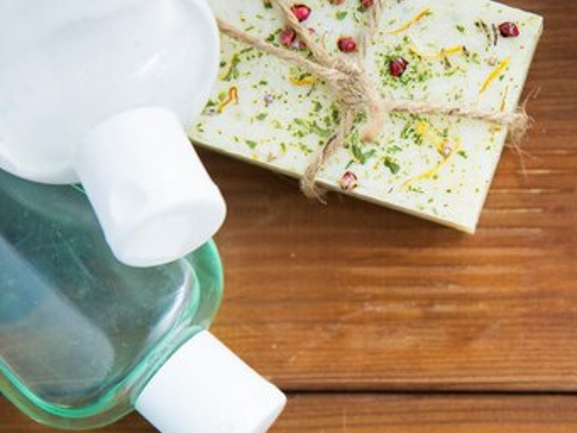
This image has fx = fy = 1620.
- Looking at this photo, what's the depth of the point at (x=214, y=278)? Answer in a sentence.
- The camera is separated from the point at (x=214, y=278) by 375 mm.
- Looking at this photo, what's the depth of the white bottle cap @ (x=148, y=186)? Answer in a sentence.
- The camera is separated from the white bottle cap @ (x=148, y=186) by 320 mm.
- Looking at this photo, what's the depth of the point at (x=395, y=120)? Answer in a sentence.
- The camera is separated from the point at (x=395, y=120) by 371 mm.
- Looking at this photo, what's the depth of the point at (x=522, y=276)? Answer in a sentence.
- The camera is separated from the point at (x=522, y=276) by 385 mm.
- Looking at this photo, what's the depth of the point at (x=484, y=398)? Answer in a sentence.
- The camera is separated from the point at (x=484, y=398) by 386 mm.
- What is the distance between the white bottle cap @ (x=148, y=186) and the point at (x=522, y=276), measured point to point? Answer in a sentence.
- Measured in 3D, the distance from the white bottle cap @ (x=148, y=186) to the point at (x=522, y=276) is 102 mm.
